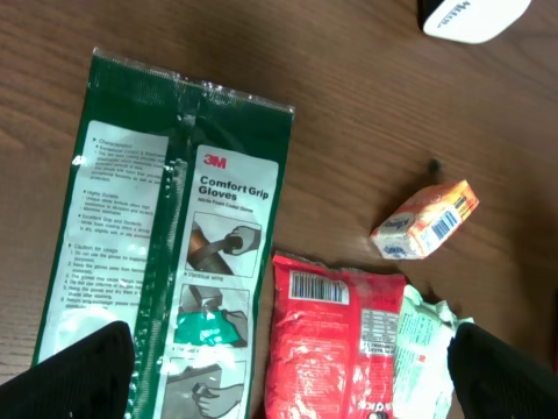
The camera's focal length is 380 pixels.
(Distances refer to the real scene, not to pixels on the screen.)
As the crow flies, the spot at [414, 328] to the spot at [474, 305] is 9.9 centimetres.
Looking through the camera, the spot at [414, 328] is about 29.3 centimetres away.
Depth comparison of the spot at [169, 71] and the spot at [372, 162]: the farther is the spot at [372, 162].
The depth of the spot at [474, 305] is 35.2 centimetres.
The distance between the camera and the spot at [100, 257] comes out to 23.7 centimetres.
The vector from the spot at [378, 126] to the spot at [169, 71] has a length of 17.8 centimetres.
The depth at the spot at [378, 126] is 33.0 centimetres.
